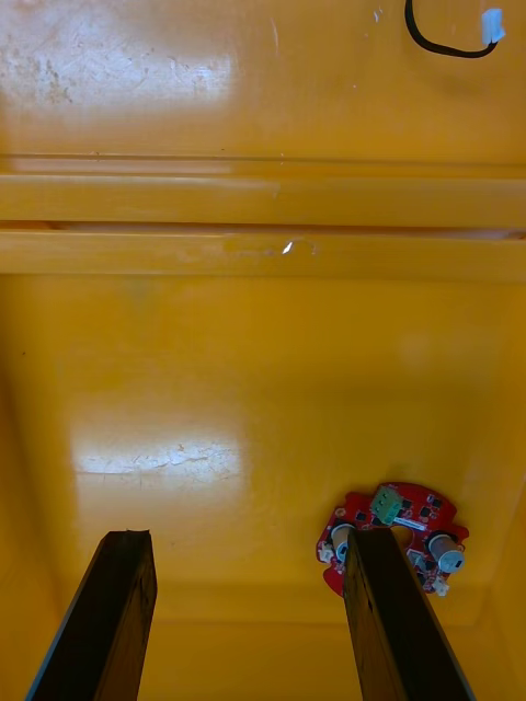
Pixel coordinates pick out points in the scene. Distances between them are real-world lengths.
What is the distance between the spot at pixel <118, 113> and the spot at pixel <126, 249>, measured point to point? Answer: 3.2 inches
Which is more close to camera, the spot at pixel <118, 113> or the spot at pixel <18, 445>? Answer: The spot at pixel <118, 113>
Checking: how far is the spot at pixel <126, 249> from my camera right now? Answer: 5.6 inches
